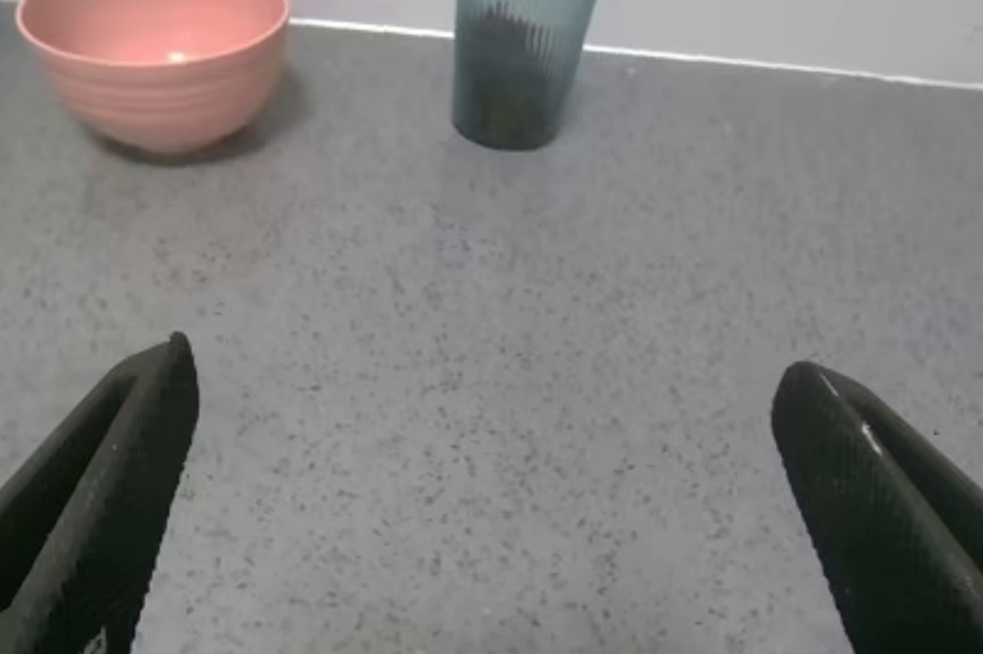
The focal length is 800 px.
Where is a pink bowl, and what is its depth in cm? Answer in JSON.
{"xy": [158, 35], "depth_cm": 50.7}
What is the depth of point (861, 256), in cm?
45.2
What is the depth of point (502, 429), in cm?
34.7
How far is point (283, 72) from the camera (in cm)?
56.1
